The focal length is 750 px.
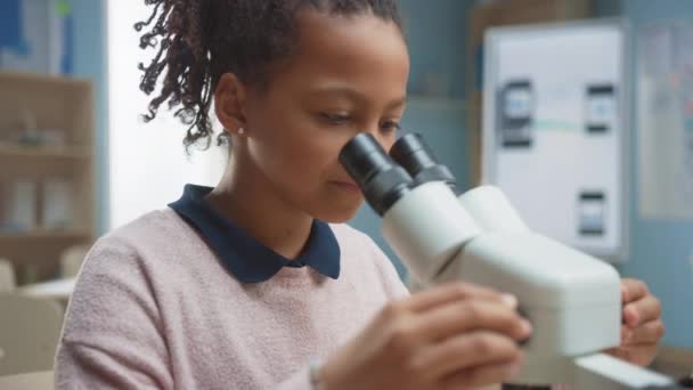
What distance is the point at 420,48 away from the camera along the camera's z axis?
15.7ft

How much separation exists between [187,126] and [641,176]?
315 centimetres

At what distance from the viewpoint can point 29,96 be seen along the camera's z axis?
412cm

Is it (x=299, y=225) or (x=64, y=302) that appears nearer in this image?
(x=299, y=225)

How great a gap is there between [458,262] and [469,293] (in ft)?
0.30

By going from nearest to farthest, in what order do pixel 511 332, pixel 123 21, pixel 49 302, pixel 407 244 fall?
pixel 511 332
pixel 407 244
pixel 49 302
pixel 123 21

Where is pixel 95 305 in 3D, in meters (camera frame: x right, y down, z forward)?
(-0.23, 0.10, 0.69)

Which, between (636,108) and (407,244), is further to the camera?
(636,108)

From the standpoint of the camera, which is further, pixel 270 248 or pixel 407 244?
pixel 270 248

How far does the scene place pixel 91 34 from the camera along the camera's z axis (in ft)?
14.1

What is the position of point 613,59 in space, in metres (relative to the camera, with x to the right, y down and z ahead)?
(1.18, -0.59, 3.30)

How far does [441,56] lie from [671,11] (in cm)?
162

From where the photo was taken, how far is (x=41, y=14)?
411 centimetres

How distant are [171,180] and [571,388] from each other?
3768 millimetres

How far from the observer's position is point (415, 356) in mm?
448

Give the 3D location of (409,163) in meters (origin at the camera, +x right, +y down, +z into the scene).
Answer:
(0.05, -0.03, 0.62)

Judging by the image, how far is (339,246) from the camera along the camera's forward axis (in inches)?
37.1

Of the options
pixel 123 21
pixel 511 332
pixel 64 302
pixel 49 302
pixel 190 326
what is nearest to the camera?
pixel 511 332

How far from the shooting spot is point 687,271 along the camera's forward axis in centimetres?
347

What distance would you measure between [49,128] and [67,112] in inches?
5.2

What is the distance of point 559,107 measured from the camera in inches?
135

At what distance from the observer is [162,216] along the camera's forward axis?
0.83 metres

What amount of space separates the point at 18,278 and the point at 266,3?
3782mm
